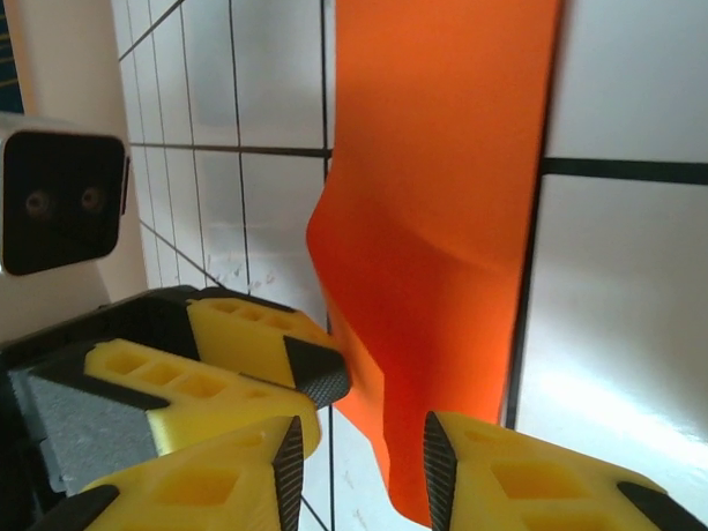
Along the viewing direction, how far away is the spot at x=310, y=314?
Maybe 223 mm.
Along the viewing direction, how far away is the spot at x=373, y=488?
Maybe 197 mm.
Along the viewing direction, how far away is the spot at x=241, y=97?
Maybe 253 mm.
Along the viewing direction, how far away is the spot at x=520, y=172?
Maybe 112 mm.
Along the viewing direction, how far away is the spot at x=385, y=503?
Maybe 191 mm.
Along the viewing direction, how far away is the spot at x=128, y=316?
Maybe 162 mm.
